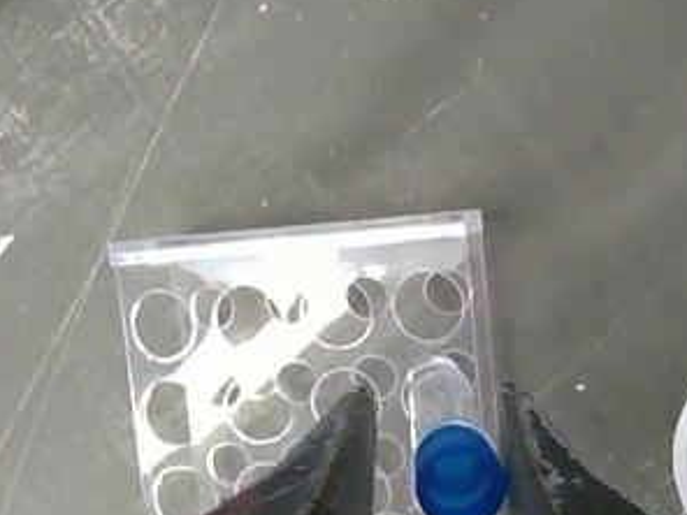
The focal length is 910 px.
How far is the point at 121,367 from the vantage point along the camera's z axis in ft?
0.771

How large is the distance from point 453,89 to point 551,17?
0.027m

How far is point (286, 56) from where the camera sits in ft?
0.718

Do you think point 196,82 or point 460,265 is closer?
point 460,265

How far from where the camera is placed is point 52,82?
9.23 inches

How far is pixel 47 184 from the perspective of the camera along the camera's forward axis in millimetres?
237

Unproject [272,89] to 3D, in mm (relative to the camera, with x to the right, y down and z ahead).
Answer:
(-16, -40, 220)

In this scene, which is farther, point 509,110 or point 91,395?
point 91,395

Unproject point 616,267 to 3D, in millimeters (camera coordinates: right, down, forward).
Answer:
(62, 2, 202)

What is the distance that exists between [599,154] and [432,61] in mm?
44

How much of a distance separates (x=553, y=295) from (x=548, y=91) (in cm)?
4.7

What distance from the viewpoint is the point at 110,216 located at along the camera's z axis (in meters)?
0.233

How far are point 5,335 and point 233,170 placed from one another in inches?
2.93

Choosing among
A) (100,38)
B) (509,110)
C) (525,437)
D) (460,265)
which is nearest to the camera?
(525,437)

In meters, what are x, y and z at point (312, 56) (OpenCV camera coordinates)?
(-0.007, -0.047, 0.217)

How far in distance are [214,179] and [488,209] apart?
0.067 metres

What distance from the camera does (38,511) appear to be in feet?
0.800

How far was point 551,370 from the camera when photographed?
20.7cm

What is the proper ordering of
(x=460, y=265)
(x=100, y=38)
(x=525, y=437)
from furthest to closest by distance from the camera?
(x=100, y=38) → (x=460, y=265) → (x=525, y=437)

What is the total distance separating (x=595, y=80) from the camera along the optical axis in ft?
0.658

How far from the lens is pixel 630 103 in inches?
7.83

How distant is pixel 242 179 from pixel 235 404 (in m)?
0.058

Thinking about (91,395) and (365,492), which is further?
(91,395)
